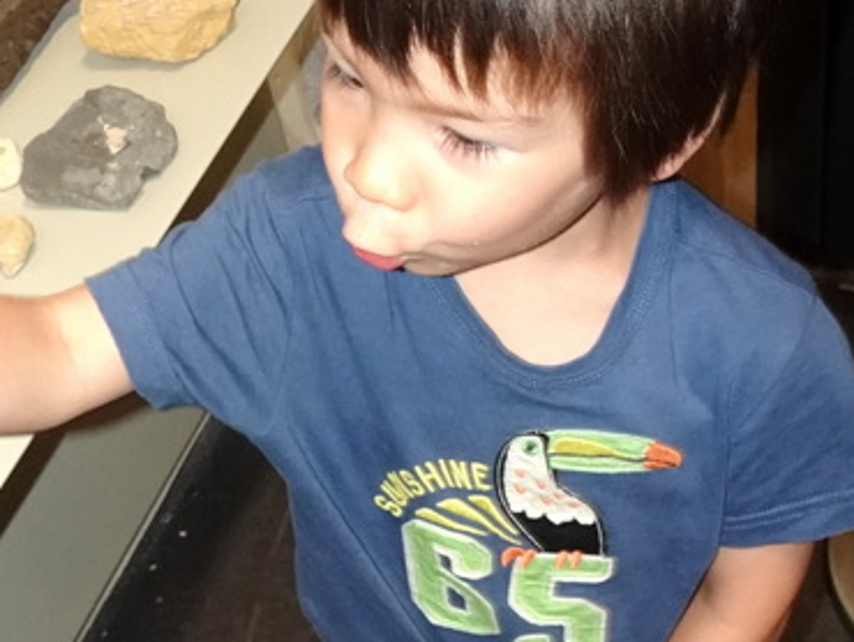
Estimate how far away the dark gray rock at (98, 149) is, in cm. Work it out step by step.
Edge pixels: (24, 148), (177, 148)
Real size ~ 12.2 cm
Size in pixels = 177 - 24 = 153 px
Focal length ~ 1600 px
Depth = focal length * real size / size in pixels = 1600 * 12.2 / 153 = 127.6 cm
